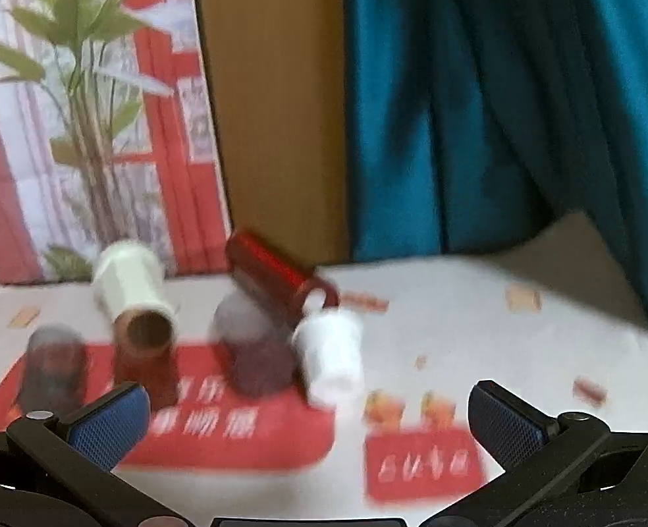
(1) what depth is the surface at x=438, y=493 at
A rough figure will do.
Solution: Around 313 millimetres.
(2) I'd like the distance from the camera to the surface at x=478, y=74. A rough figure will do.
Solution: Around 511 millimetres.
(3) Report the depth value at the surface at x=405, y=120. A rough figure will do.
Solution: Around 568 millimetres.
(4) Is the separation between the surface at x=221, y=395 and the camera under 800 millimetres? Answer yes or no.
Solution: Yes.
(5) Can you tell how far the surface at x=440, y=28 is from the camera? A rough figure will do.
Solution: Around 503 millimetres.
